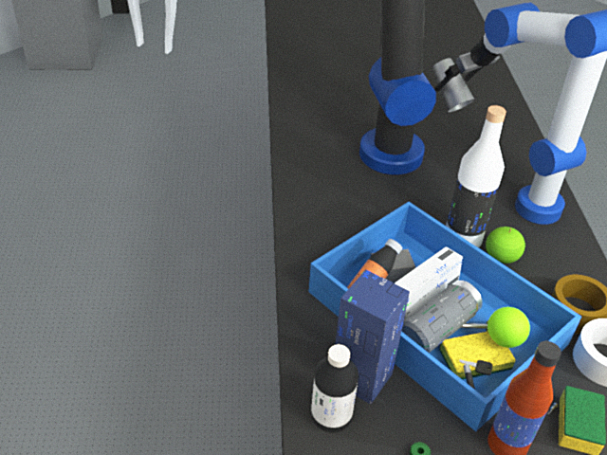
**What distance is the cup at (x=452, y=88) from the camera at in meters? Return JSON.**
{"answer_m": 1.64}

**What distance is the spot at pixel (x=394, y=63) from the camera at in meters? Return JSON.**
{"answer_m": 1.43}

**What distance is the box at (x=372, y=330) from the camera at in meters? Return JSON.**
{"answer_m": 1.04}

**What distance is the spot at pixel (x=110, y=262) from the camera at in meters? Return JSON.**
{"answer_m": 2.21}

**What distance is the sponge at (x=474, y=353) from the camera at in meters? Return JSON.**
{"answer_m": 1.20}

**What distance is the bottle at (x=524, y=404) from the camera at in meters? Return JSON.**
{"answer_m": 1.00}

